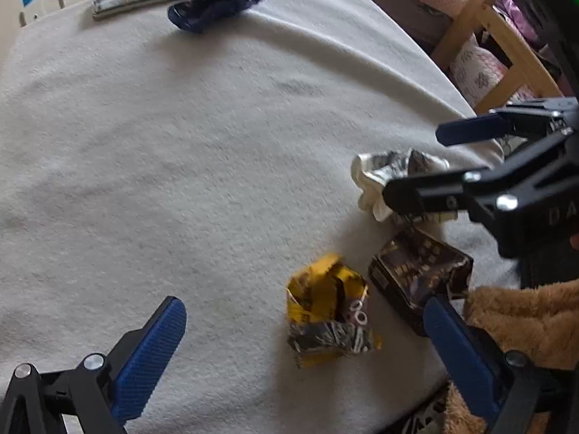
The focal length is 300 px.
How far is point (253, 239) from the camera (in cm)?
17.5
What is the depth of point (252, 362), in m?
0.144
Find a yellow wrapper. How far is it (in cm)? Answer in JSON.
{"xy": [328, 320], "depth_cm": 14.1}
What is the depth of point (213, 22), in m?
0.255
